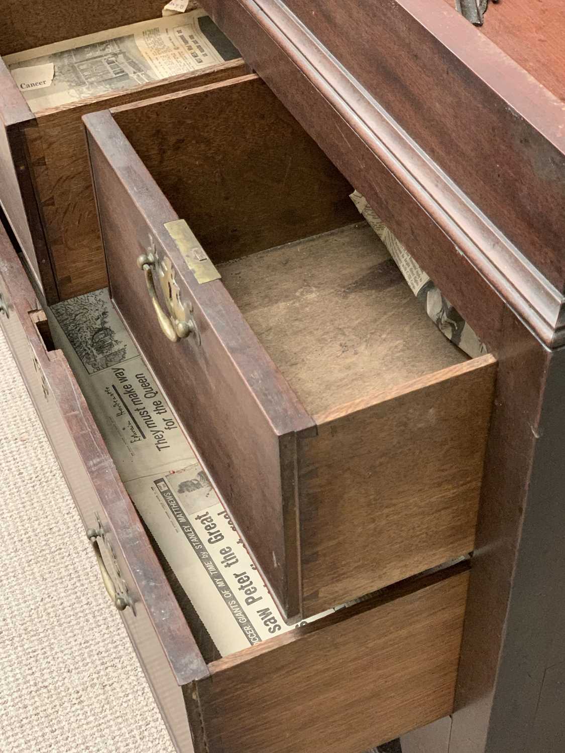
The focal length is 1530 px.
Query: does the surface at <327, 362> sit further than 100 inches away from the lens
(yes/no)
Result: No
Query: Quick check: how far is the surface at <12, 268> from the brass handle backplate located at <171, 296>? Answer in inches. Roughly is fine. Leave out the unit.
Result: 16
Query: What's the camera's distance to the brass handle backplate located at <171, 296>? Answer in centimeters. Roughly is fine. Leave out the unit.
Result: 126
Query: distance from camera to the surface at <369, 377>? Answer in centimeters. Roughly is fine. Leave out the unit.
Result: 137
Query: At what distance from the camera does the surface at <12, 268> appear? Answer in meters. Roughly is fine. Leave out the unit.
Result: 1.62
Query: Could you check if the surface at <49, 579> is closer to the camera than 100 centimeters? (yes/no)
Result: No
